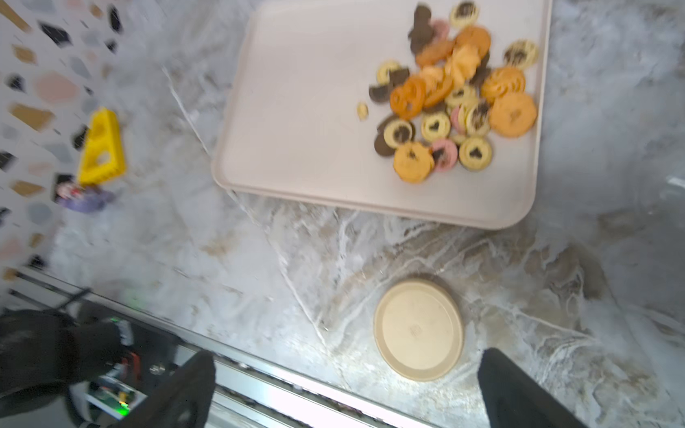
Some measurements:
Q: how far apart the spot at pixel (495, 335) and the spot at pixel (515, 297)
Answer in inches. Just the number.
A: 1.4
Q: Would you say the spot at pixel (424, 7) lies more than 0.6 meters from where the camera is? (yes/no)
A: No
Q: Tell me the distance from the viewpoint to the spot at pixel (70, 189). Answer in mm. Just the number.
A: 449
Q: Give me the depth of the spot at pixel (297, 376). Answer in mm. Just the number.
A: 300
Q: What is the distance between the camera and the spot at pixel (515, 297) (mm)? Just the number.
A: 243
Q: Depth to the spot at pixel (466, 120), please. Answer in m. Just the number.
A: 0.262
